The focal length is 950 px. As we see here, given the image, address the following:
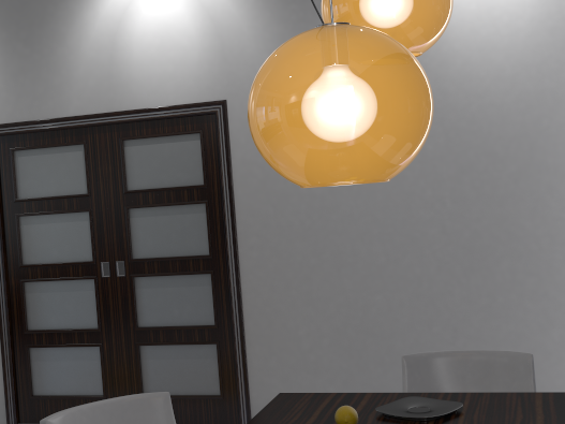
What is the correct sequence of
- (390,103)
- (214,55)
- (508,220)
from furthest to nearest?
(214,55), (508,220), (390,103)

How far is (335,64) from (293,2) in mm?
4232

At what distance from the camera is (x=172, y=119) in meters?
6.07

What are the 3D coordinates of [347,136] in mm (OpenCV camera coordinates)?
(115, -134, 1701)

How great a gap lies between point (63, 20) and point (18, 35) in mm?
352

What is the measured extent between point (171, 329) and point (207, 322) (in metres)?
0.25

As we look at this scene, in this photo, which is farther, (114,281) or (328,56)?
(114,281)

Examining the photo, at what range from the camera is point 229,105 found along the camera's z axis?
595cm

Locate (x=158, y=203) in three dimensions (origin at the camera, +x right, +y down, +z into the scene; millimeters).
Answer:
(-807, -56, 6123)

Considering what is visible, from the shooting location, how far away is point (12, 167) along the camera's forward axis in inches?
251

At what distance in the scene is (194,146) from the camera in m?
6.06

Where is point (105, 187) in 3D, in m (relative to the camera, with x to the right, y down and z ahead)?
(-1.17, -0.16, 6.21)

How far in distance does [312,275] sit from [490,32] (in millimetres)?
1770

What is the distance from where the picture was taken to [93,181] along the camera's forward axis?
6231mm

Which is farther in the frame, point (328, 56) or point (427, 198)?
point (427, 198)

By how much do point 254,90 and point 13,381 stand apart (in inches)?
203

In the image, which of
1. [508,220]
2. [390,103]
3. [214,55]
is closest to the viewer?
[390,103]

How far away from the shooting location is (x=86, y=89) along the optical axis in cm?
619

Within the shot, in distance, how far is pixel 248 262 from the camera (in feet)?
19.6

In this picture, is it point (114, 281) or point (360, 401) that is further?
point (114, 281)

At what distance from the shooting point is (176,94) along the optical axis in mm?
6029

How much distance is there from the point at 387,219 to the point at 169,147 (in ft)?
4.83

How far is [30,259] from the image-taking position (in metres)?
6.40
